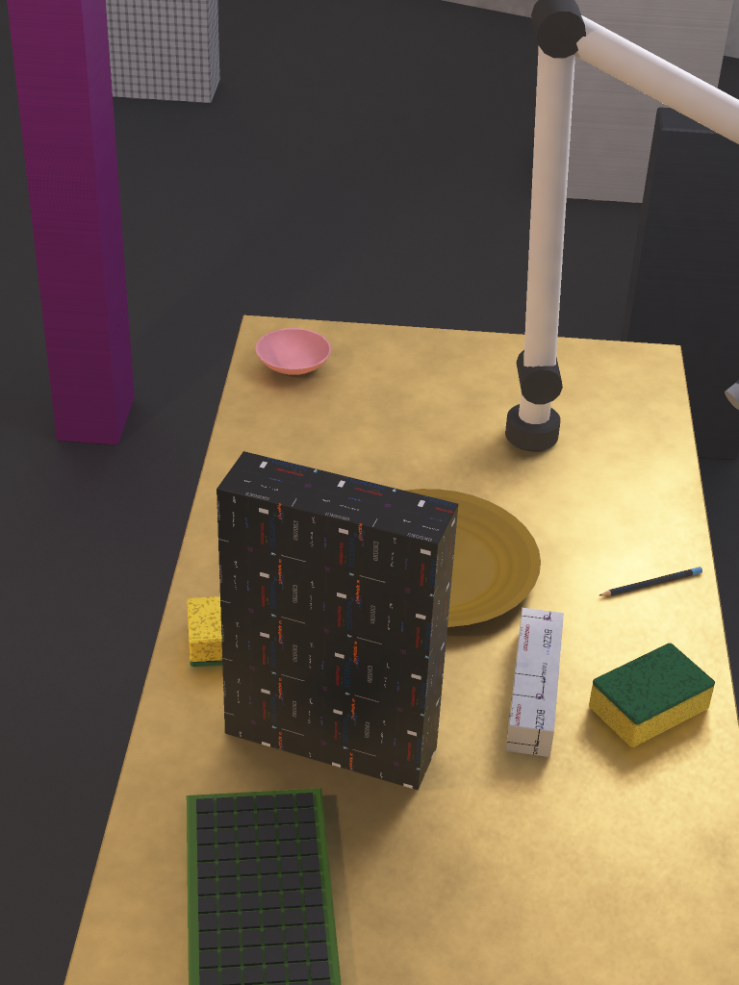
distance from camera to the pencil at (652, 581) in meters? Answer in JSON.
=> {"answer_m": 1.75}
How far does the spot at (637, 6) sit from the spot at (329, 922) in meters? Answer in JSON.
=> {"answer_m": 2.97}
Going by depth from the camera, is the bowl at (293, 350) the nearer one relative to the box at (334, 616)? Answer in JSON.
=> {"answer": false}
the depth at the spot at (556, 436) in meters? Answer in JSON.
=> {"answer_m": 1.96}
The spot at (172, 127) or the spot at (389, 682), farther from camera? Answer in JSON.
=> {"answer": "spot at (172, 127)"}
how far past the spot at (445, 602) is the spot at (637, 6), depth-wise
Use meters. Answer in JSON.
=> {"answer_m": 2.37}
